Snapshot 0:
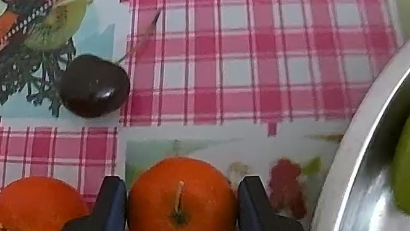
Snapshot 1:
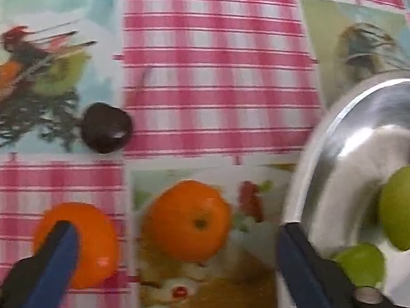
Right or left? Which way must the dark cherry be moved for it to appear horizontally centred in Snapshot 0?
right
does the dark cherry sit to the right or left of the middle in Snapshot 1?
left
